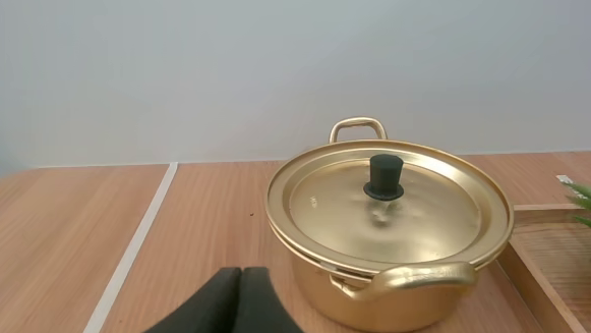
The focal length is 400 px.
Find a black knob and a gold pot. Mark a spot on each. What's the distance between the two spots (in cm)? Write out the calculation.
Black knob: at (386, 188), depth ≈ 27.4 cm
Gold pot: at (390, 225), depth ≈ 25.6 cm
Difference across the image ≈ 2.4 cm
Depth difference = 27.4 − 25.6 = 1.8 cm
Distance = √(difference across the image² + depth difference²) = √(2.4² + 1.8²) = 3.0 cm
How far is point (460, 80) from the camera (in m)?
0.446
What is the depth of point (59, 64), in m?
0.431
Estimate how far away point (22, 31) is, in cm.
41.2
